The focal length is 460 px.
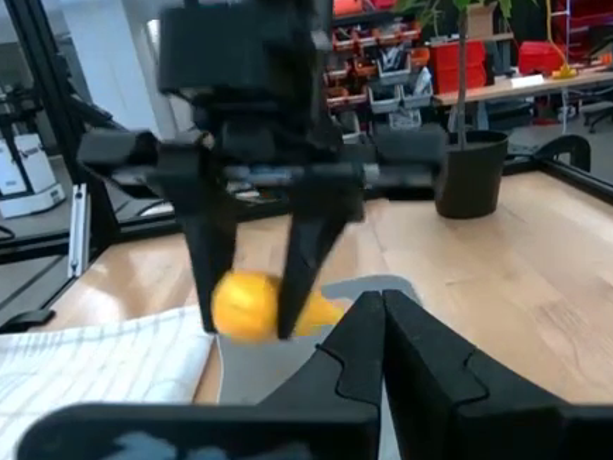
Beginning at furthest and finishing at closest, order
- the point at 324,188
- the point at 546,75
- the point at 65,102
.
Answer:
1. the point at 546,75
2. the point at 65,102
3. the point at 324,188

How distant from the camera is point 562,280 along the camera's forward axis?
42.3 cm

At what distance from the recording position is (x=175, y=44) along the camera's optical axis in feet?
0.579

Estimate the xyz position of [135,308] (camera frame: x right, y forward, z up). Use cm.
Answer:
(-19.6, 53.7, -9.0)

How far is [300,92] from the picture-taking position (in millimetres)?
206

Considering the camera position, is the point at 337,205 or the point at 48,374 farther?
the point at 48,374

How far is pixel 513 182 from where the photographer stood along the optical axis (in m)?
0.709

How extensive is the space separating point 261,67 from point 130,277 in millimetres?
522

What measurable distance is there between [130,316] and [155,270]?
126mm

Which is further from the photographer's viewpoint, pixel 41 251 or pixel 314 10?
pixel 41 251

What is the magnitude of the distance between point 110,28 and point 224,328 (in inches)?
223.59

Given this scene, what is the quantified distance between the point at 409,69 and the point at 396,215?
5.910 feet

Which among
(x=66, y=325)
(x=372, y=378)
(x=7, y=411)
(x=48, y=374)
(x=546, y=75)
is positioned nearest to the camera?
(x=372, y=378)

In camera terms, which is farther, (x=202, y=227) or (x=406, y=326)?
(x=202, y=227)

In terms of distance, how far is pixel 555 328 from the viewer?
359 mm

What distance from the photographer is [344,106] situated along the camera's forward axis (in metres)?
2.422

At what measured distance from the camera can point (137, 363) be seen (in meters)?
0.410

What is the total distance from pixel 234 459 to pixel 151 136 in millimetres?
227

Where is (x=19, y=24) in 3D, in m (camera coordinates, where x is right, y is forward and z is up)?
(-0.399, 0.655, 0.285)

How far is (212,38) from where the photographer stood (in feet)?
0.571

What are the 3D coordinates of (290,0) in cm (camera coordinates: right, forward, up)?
(-0.7, 21.8, 10.9)

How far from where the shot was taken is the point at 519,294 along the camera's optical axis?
16.35 inches

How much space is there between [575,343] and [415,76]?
2.168 m
